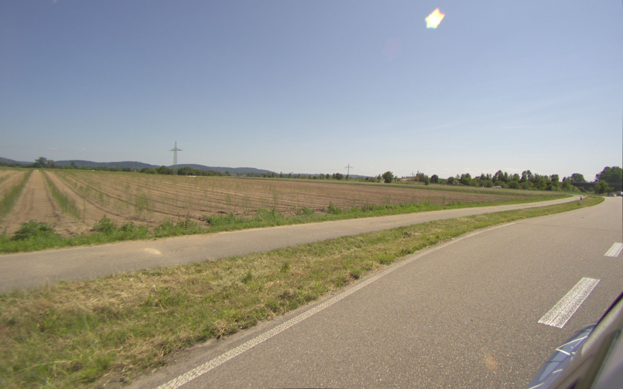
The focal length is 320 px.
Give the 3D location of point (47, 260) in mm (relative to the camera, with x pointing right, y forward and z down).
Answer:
(-4917, 6098, 1262)

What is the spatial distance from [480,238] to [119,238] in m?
10.4

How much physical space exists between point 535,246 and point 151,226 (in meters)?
11.1

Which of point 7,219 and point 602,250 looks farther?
point 7,219

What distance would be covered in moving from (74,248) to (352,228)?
27.1 feet

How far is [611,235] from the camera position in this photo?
36.9ft

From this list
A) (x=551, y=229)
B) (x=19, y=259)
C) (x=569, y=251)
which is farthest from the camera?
(x=551, y=229)

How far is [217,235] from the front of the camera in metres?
9.51

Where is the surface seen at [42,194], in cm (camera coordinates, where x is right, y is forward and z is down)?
(-2142, 2600, 26)

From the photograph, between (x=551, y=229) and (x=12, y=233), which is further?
(x=551, y=229)

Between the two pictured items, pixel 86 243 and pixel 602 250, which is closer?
pixel 86 243

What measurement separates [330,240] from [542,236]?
745 centimetres

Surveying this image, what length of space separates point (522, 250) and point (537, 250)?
385mm

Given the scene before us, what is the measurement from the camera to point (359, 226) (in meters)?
12.2

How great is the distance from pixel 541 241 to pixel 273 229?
27.3 ft

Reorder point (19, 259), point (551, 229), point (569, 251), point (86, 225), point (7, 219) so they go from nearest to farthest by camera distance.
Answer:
point (19, 259) < point (569, 251) < point (86, 225) < point (7, 219) < point (551, 229)

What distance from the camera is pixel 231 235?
31.2ft

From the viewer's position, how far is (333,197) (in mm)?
37873

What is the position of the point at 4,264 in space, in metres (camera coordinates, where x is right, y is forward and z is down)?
(-5.38, 5.73, 1.26)

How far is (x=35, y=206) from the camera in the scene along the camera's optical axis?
17.4 metres

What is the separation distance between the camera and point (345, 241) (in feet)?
29.7

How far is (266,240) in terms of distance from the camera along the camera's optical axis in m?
8.86

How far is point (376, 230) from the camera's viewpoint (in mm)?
10877
